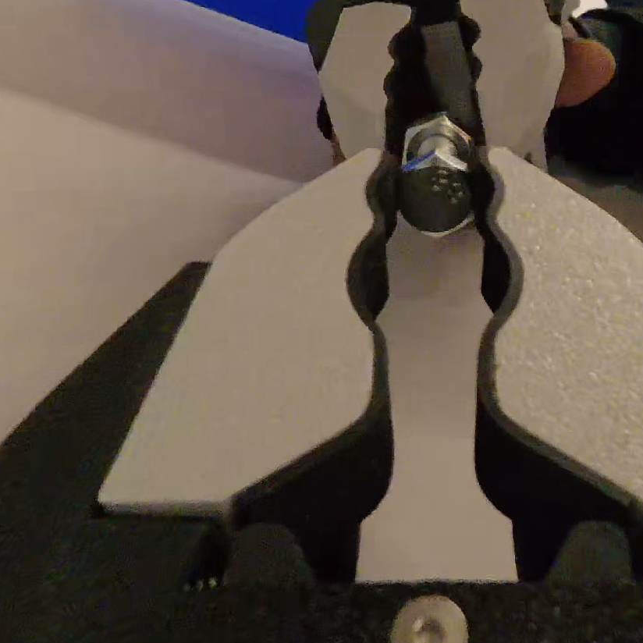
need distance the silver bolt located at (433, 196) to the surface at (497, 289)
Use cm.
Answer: 2.8
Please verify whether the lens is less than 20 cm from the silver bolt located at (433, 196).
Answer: yes
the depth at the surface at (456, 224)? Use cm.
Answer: 12.3
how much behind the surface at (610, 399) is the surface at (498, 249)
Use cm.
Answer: 2.2
